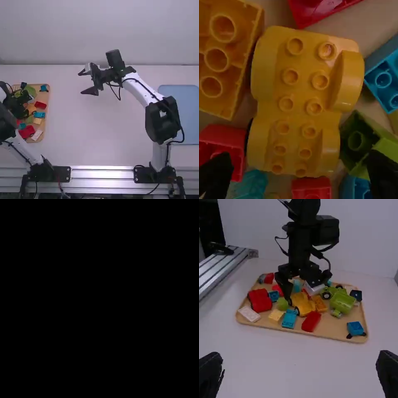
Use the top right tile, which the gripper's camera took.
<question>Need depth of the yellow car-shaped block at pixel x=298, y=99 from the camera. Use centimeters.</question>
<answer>9.0 centimeters</answer>
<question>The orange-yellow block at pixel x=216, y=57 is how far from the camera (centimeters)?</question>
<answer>8.9 centimeters</answer>
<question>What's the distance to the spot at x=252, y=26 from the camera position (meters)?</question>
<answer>0.083 meters</answer>
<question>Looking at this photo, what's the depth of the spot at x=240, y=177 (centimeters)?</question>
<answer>11.1 centimeters</answer>
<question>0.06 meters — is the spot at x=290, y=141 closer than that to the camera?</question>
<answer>no</answer>
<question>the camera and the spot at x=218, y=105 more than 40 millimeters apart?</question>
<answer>yes</answer>
